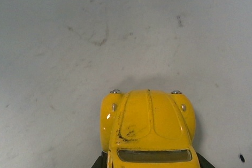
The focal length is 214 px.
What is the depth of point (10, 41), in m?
0.133
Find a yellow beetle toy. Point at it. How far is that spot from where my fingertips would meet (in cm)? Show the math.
Where the fingertips would meet: pixel (138, 160), depth ≈ 10.0 cm
Yellow beetle toy: pixel (151, 158), depth ≈ 8.3 cm
Forward = object depth - fingertip depth = 8.3 - 10.0 = -1.7 cm
Right of the fingertips ≈ 0.4 cm
Down from the fingertips ≈ -0.5 cm
Total distance = sqrt(forward^2 + right^2 + down^2) = sqrt((-1.7)^2 + 0.4^2 + (-0.5)^2) = 1.8 cm
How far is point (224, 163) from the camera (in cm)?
12.0
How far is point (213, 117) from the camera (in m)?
0.128
